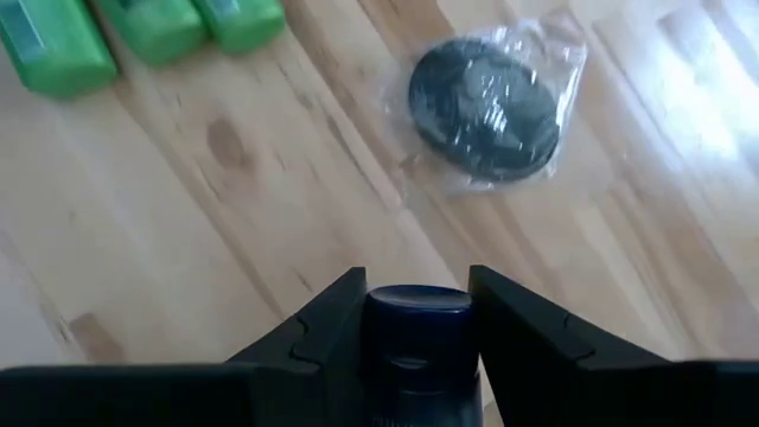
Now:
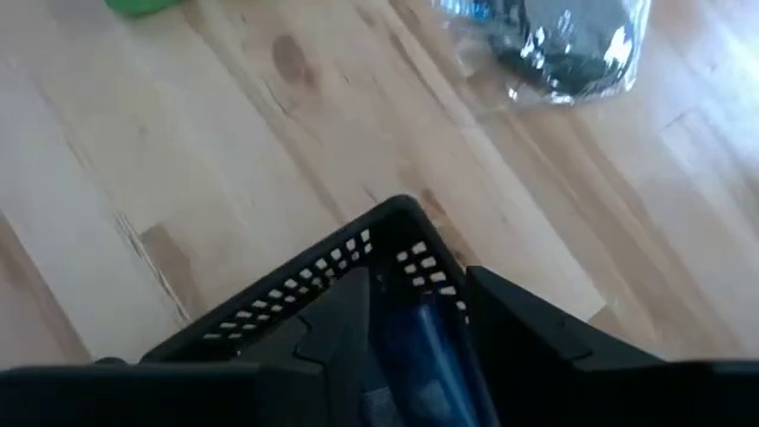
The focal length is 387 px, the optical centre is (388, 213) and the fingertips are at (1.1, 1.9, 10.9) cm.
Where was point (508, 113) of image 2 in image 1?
[437, 198]
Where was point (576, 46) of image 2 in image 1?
[504, 137]
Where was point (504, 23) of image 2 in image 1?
[437, 112]
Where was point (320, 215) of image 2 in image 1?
[253, 299]
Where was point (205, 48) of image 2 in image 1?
[138, 129]
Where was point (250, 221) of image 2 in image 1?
[181, 305]
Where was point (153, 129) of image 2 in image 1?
[82, 214]
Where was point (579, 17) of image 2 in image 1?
[506, 107]
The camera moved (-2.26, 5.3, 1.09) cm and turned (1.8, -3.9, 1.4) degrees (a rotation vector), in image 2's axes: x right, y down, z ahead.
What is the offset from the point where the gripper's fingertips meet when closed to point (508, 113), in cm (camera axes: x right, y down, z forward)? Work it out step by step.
In image 1: (437, 198)
Lens distortion: small
With the camera's turn undone = (437, 198) rotated by (-1.8, 3.9, -1.4) degrees = (464, 209)
Shift in y = 209 − 113 = 96 px
Pixels from centre = 209 − 213 = -4 px
Depth = (focal length × move down − pixels from centre × move ahead) ÷ shift = (387 × 5.3 − (-4) × 1.09) ÷ 96 = (2051.1 − (-4.36)) ÷ 96 = 2055.46 ÷ 96 = 21.4 cm
Right of the camera = (x − centre x) × depth ÷ focal length = (508 − 388) × 21.4 ÷ 387 = 6.6 cm
Down from the camera = (y − centre y) × depth ÷ focal length = (113 − 213) × 21.4 ÷ 387 = -5.5 cm
Offset = (right, down, depth) − fingertips = (6.6, -5.5, 21.4) − (1.1, 1.9, 10.9) = (5.5, -7.4, 10.5) cm
Between the fingers? no
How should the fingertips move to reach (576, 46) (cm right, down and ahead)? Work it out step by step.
In image 1: (504, 137)
Lens distortion: small
With the camera's turn undone = (504, 137) rotated by (-1.8, 3.9, -1.4) degrees = (531, 145)
Shift in y = 145 − 46 = 99 px
Pixels from centre = 145 − 213 = -68 px
Depth = (focal length × move down − pixels from centre × move ahead) ÷ shift = (387 × 5.3 − (-68) × 1.09) ÷ 99 = (2051.1 − (-74.12)) ÷ 99 = 2125.22 ÷ 99 = 21.5 cm
Right of the camera ≈ 10.6 cm
Down from the camera ≈ -9.3 cm
Offset = (right, down, depth) − fingertips = (10.6, -9.3, 21.5) − (1.1, 1.9, 10.9) = (9.5, -11.2, 10.6) cm
Between the fingers? no
